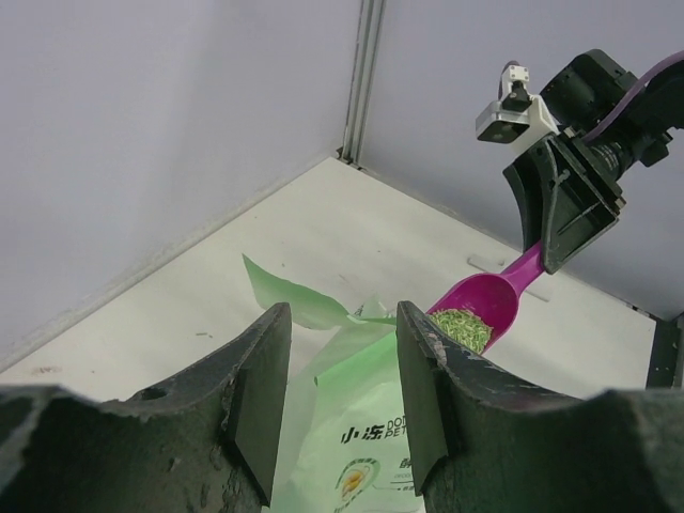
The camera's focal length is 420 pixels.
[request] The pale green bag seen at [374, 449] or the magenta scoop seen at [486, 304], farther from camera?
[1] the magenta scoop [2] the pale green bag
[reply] 1
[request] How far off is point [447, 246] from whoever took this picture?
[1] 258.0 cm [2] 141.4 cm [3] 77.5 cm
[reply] 3
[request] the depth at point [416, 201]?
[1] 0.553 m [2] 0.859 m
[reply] 2
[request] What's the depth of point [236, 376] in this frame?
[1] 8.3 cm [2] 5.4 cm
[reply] 1
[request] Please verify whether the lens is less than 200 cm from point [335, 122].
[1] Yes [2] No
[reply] 1
